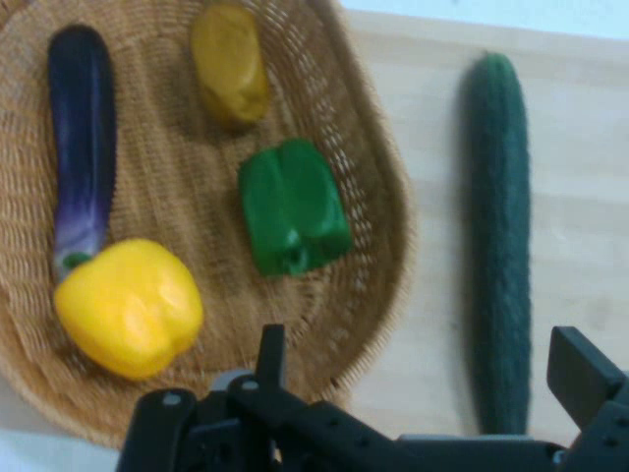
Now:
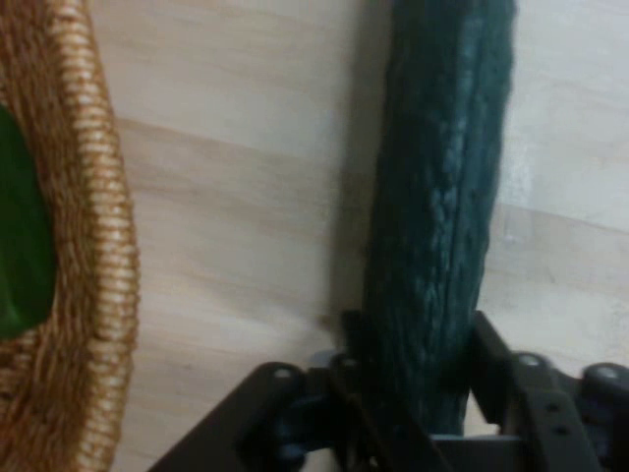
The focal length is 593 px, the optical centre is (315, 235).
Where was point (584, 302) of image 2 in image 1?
[597, 238]
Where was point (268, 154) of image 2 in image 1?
[428, 180]
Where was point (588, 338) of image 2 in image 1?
[603, 255]
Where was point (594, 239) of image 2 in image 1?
[596, 207]
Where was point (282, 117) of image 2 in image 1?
[432, 163]
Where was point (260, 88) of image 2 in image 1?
[420, 151]
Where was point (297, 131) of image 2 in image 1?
[440, 168]
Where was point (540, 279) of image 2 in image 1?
[573, 228]
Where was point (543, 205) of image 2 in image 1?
[567, 193]
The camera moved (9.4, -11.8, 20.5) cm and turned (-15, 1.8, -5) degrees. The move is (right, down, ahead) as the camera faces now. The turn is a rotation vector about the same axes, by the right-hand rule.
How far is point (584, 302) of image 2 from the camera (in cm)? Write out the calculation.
Same point in image 1: (597, 238)
Lens distortion: small
With the camera's turn undone = (597, 238) rotated by (15, -1.8, 5) degrees = (587, 105)
Parallax in y = 105 - 302 = -197 px
Pixels from centre = 105 - 235 = -130 px
Depth = (focal length × move down - pixels from centre × move ahead) / parallax = (593 × (-11.8) - (-130) × 20.5) / (-197) = (-6997.4 - (-2665)) / (-197) = -4332.4 / (-197) = 22.0 cm
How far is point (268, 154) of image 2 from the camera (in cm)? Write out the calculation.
Same point in image 1: (428, 180)
Lens distortion: small
With the camera's turn undone = (428, 180) rotated by (15, -1.8, 5) degrees = (426, 27)
Parallax in x = 426 - 268 = 158 px
Pixels from centre = 426 - 315 = 111 px
Depth = (focal length × move right - pixels from centre × move ahead) / parallax = (593 × 9.4 - 111 × 20.5) / 158 = (5574.2 - 2275.5) / 158 = 3298.7 / 158 = 20.9 cm
